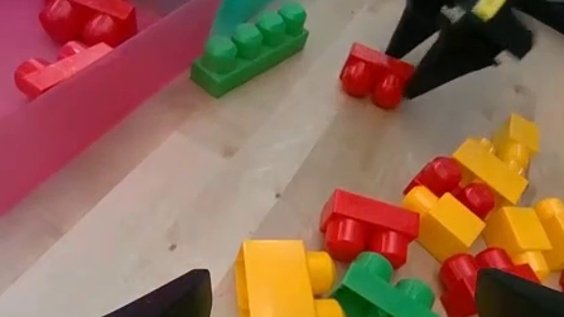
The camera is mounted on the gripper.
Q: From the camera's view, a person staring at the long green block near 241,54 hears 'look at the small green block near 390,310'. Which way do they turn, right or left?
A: Right
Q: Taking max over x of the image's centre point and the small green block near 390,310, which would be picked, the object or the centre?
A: The object
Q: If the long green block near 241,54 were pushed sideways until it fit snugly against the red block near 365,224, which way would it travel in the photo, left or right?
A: Right
